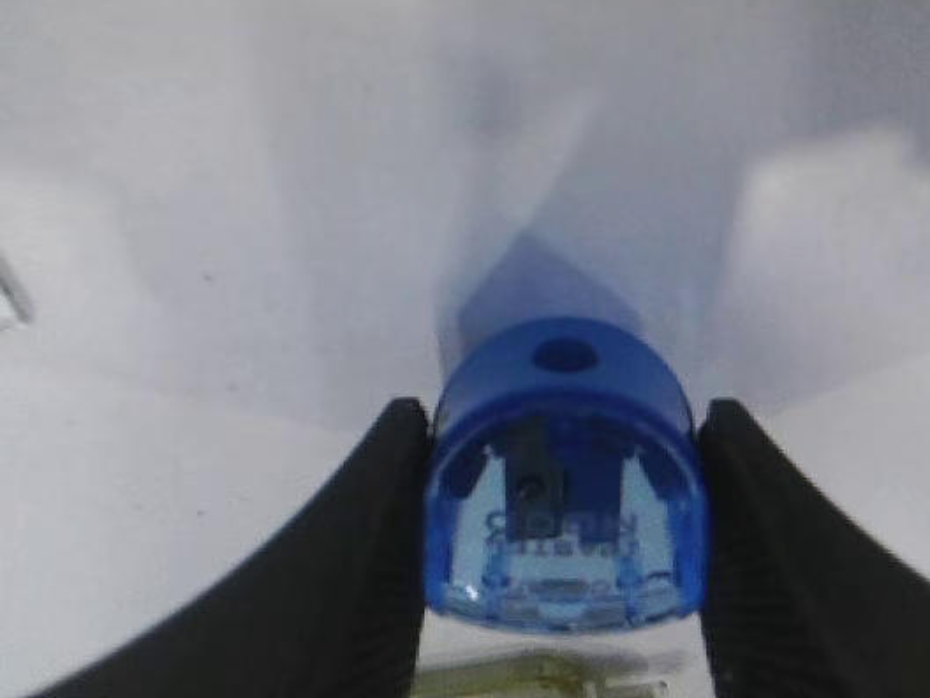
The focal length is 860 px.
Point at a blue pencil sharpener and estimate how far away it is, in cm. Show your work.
Position in the image: (569, 499)
Edge pixels: (566, 319), (566, 631)
Size in the image = 631 - 319 = 312 px
True size ≈ 3.7 cm
Distance = focal length * true size / size in the image = 860 * 3.7 / 312 = 10.2 cm
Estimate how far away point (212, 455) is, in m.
0.13
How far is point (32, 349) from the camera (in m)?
0.12
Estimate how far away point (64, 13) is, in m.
0.10
